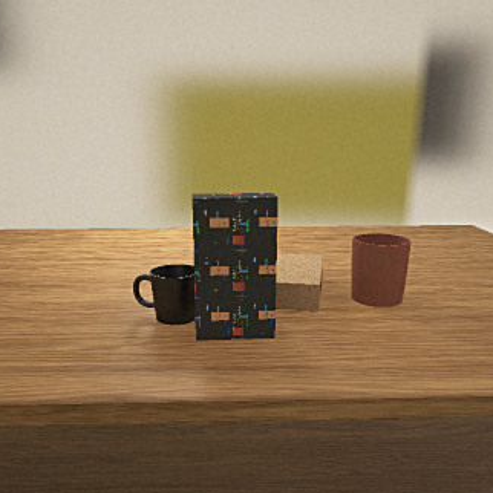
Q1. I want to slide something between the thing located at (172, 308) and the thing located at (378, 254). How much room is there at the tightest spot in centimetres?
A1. 27.2

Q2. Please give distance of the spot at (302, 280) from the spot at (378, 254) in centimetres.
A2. 13.3

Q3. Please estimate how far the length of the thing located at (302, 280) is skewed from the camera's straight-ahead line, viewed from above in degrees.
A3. 10

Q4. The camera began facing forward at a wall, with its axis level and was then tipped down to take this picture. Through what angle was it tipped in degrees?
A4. 13

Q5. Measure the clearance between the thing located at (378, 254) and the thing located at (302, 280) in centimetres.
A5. 5.2

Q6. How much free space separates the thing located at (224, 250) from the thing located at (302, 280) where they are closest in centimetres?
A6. 7.9

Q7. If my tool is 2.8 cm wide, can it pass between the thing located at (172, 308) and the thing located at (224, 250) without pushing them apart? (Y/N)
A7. N

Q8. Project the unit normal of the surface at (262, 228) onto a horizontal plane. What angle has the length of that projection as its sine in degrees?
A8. 90

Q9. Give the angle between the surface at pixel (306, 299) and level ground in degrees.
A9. 90

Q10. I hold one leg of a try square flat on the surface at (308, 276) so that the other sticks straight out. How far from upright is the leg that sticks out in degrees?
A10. 1

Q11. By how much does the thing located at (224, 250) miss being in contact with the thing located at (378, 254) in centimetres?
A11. 19.0

